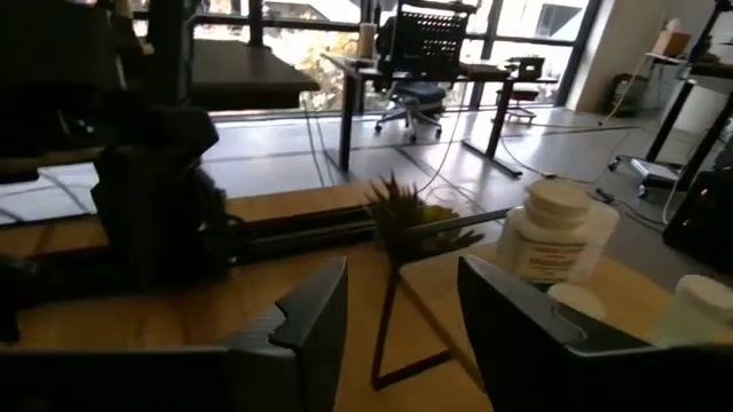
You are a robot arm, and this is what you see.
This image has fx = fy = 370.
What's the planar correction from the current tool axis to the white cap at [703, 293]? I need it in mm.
167 mm right, 59 mm down
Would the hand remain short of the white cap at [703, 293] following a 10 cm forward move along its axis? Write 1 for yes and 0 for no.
0
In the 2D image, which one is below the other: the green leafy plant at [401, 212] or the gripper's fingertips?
the gripper's fingertips
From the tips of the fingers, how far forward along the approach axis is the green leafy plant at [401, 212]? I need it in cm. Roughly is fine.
35 cm
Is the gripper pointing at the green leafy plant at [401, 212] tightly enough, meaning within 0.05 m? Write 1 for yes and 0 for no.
0
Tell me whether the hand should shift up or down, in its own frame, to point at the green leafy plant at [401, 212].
down
